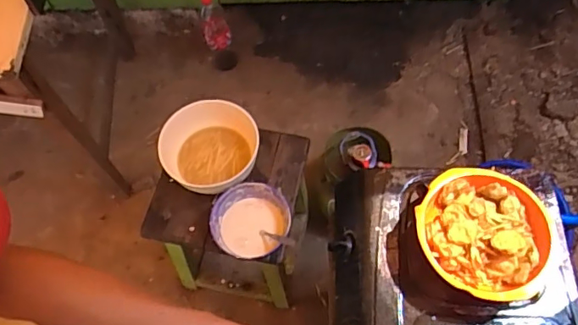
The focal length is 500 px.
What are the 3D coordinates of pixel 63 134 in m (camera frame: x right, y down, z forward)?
(-0.714, -0.090, 1.595)

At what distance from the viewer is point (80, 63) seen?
5.659ft

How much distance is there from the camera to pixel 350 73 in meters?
1.797

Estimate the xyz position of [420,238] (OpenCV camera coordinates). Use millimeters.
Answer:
(206, 118, 788)

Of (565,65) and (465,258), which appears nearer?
(465,258)

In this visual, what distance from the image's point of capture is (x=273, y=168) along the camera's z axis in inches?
42.11

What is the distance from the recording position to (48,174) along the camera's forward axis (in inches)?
62.06

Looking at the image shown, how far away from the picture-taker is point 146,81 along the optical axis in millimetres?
1777

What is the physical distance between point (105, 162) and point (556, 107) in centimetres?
139.8

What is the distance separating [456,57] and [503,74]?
0.168 metres

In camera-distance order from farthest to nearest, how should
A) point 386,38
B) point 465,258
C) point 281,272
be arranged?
point 386,38
point 281,272
point 465,258

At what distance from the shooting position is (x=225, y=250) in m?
0.951

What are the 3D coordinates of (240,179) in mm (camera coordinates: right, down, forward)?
(-94, 34, 973)

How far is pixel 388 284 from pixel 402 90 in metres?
1.064

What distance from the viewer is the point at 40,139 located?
63.37 inches

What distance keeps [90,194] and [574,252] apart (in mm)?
1447

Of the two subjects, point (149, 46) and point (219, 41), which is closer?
point (219, 41)

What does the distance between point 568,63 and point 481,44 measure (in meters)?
0.291

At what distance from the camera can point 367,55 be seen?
1.784 metres

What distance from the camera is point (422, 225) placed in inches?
31.15

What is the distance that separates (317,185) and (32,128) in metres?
0.946

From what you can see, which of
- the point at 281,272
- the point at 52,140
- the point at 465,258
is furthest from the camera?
the point at 52,140

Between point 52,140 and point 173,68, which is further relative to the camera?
point 173,68
